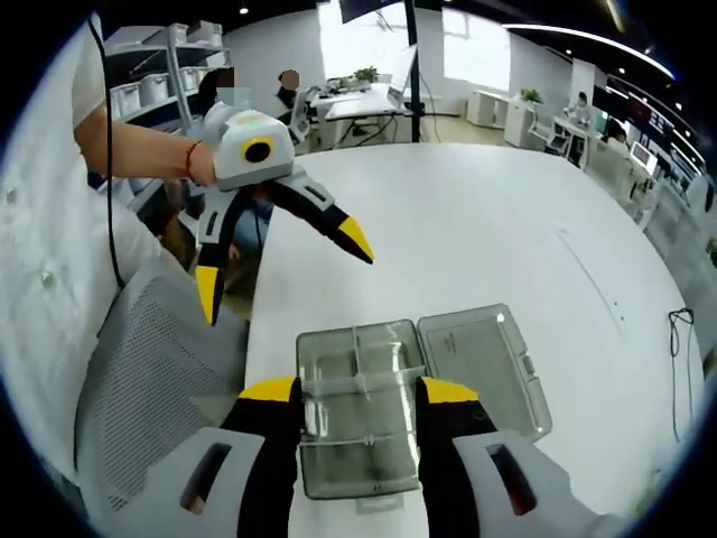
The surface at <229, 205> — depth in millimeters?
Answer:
174 mm.
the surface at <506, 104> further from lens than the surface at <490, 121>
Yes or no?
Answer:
No.
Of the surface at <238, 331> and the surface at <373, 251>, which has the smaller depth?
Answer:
The surface at <238, 331>.
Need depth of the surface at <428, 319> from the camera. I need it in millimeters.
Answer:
227 mm.
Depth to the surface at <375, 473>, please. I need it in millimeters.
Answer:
162 mm.
